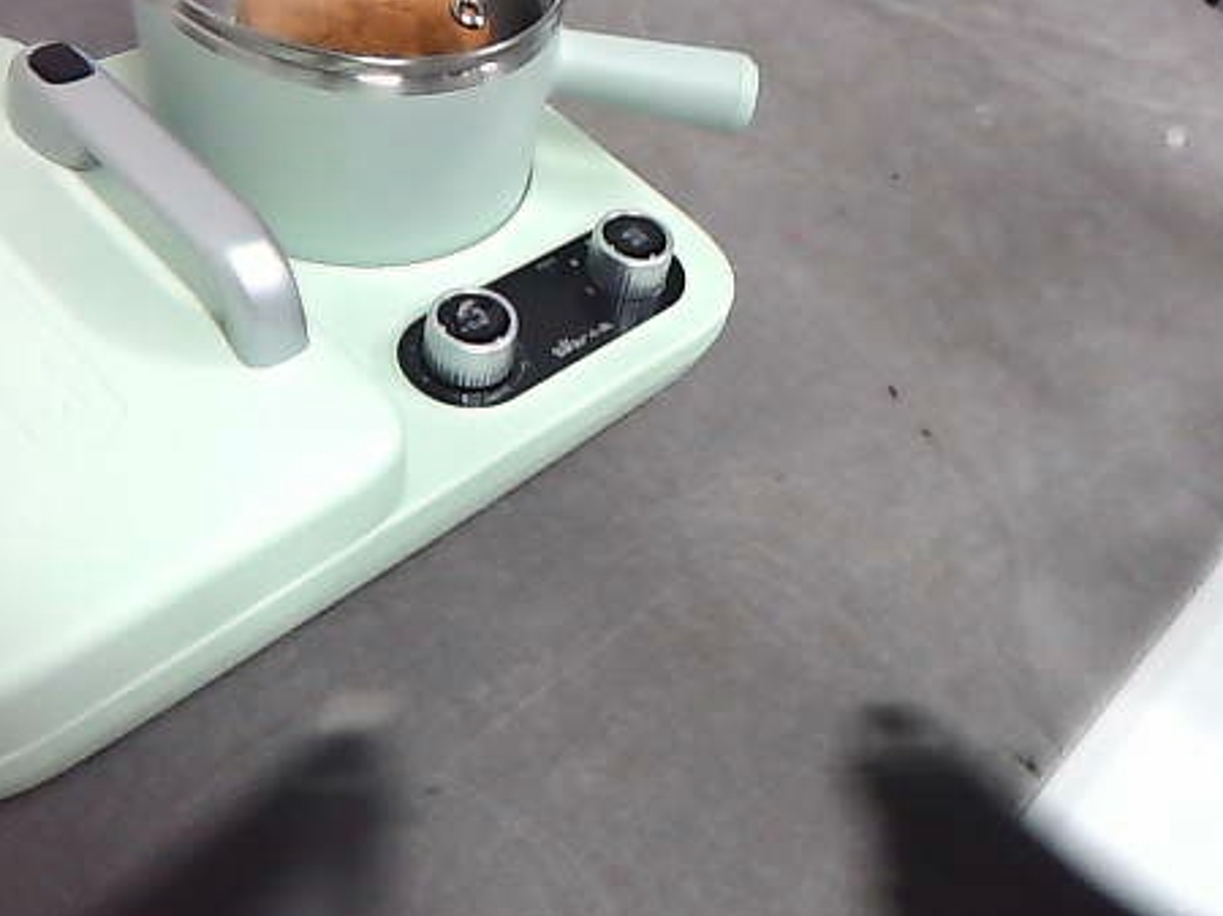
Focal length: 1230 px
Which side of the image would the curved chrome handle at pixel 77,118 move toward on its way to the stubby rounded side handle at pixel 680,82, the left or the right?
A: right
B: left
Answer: A: right
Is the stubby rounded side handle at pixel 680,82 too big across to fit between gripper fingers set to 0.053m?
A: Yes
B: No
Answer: B: No
